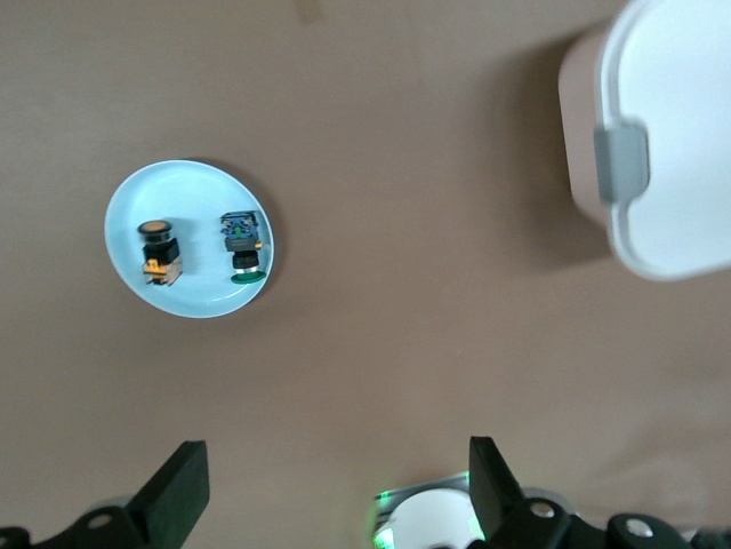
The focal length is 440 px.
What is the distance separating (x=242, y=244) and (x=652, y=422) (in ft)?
2.080

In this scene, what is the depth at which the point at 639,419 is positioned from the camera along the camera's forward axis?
647 millimetres

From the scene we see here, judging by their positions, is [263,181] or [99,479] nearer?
[263,181]

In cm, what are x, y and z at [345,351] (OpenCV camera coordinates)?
(-3.1, 9.4, 57.8)

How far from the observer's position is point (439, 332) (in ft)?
1.883

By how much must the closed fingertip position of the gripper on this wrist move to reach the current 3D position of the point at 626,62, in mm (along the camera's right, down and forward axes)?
(198, -220, 155)

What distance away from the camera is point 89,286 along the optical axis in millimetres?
527

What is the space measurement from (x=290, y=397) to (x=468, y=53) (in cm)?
46.8

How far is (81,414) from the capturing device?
23.40 inches

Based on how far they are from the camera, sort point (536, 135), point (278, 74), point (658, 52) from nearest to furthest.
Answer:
point (658, 52) < point (278, 74) < point (536, 135)

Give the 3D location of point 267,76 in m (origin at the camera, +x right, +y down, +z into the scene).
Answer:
(-0.104, -0.208, 0.451)

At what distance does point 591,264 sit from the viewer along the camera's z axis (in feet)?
1.798

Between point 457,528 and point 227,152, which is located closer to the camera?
point 227,152

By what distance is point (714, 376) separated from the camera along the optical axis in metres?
0.623

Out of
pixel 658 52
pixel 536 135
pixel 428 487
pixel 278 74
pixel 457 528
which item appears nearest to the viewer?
pixel 658 52

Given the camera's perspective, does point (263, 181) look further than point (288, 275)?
No

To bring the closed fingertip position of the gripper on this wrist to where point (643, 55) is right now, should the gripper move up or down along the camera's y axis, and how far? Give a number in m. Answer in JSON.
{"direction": "up", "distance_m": 0.225}

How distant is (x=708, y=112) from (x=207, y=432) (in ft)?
2.155

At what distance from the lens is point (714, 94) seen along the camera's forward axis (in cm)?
33.2

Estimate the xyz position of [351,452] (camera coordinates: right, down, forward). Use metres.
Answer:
(-0.026, 0.251, 0.642)

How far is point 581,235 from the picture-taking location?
0.533 m

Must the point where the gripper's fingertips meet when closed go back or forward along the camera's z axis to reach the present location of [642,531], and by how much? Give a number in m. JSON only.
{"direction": "back", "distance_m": 0.072}

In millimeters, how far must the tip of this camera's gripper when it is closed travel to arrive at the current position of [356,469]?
538

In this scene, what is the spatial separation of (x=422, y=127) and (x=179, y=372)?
43.0 centimetres

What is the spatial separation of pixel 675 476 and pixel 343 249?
0.644 metres

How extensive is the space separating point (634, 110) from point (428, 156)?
208 mm

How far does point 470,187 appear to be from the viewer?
19.87 inches
